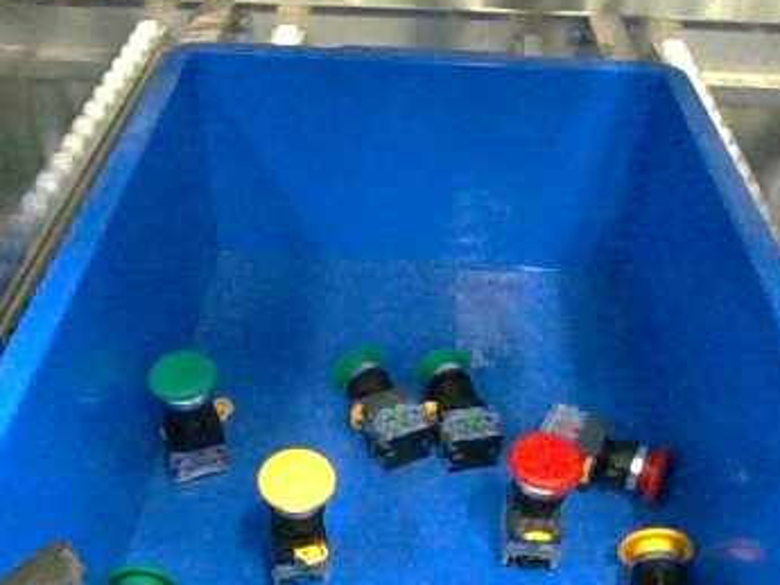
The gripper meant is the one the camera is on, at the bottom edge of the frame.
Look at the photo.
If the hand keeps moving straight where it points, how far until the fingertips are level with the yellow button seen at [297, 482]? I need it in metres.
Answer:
About 0.303 m along the axis.
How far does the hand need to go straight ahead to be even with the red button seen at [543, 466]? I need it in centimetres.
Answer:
Roughly 31.1 cm ahead of the tips.
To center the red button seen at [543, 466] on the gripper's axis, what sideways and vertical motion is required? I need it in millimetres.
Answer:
Move 88 mm right and 207 mm down.
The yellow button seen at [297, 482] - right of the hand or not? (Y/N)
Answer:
N
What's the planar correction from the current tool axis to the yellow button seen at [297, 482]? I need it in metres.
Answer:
Shift 0.041 m left and 0.211 m down.
